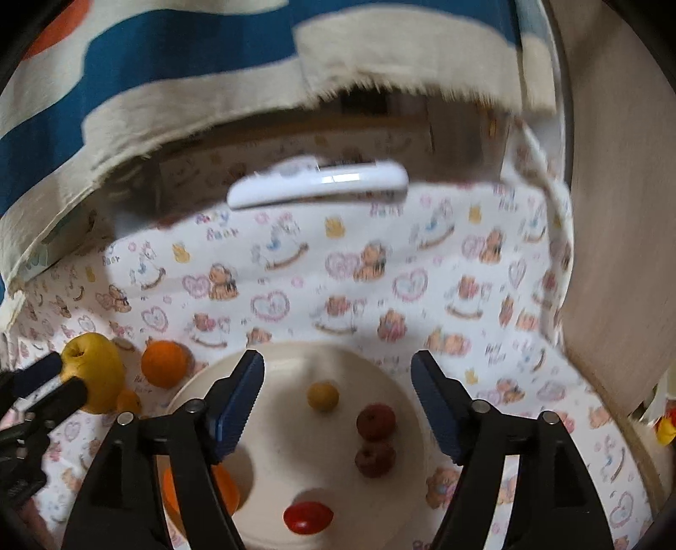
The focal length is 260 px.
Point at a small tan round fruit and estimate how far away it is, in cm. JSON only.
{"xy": [322, 394], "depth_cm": 18.4}
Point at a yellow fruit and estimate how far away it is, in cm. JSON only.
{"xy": [127, 394], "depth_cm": 17.3}
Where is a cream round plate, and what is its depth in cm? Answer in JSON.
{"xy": [294, 451], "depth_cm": 15.7}
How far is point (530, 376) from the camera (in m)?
0.210
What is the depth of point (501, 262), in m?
0.234
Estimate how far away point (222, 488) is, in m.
0.106
